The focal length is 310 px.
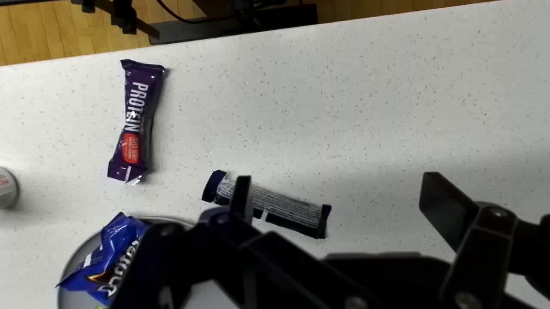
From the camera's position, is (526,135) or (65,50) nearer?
(526,135)

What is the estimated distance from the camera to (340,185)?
40.2cm

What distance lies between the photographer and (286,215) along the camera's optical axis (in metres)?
0.390

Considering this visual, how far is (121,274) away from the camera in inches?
14.78

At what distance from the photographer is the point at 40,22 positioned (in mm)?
1214

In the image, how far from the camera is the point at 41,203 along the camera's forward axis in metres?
0.412

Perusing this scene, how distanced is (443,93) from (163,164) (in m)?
0.358

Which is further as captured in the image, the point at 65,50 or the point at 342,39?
the point at 65,50

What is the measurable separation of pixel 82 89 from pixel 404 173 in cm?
41.5

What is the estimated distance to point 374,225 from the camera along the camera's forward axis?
411 mm

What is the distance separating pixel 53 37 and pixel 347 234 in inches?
54.19

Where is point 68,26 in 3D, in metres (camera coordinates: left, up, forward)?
(0.811, 0.482, 1.213)

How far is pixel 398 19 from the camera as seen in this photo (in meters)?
0.366

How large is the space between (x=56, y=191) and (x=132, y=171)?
4.80 inches

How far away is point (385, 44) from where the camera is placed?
14.62 inches

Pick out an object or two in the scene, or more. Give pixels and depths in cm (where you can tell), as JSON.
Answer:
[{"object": "plate", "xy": [68, 300]}, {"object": "can", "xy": [6, 189], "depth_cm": 38.7}, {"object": "dark-ended bar", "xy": [283, 208], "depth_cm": 38.9}]

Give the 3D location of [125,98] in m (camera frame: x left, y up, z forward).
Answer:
(0.176, 0.061, 0.363)

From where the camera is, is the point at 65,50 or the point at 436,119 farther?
the point at 65,50
